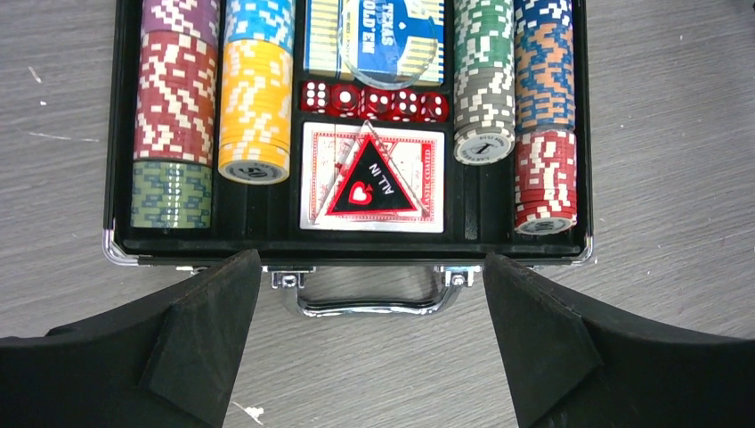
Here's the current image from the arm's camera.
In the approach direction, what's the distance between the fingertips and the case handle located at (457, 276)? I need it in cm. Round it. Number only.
4

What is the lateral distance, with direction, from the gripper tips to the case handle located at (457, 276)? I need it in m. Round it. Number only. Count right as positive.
0.05

